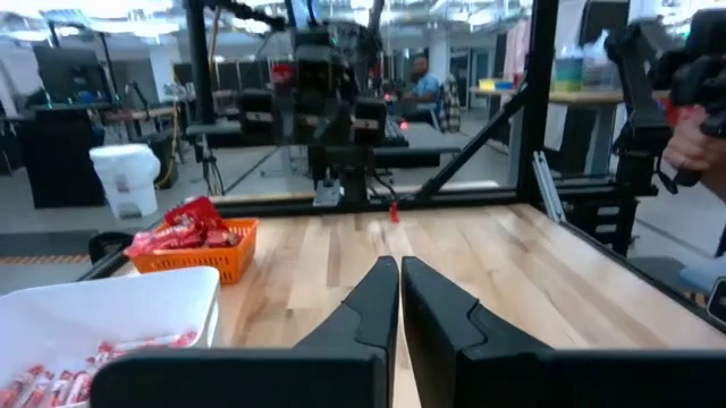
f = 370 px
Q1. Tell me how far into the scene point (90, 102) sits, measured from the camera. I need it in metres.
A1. 3.87 m

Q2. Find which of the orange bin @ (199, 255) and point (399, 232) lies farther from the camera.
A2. point (399, 232)

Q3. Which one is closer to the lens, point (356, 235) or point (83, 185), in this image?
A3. point (356, 235)

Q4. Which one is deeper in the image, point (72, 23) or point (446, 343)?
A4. point (72, 23)

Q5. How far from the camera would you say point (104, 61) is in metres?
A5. 4.11 m

